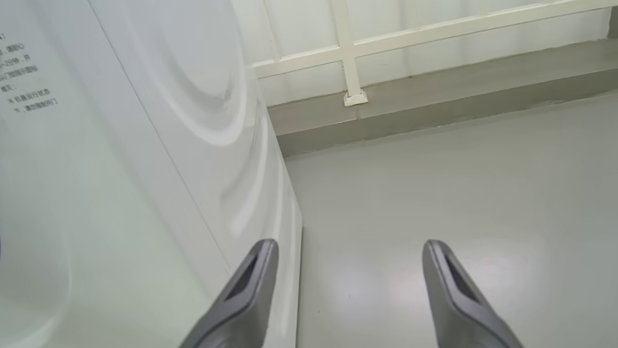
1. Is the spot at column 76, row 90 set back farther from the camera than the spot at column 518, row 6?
no
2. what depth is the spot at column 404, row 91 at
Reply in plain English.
1.095 metres from the camera.
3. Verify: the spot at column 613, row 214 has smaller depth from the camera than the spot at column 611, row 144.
yes
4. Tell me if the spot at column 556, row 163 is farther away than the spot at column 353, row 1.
no
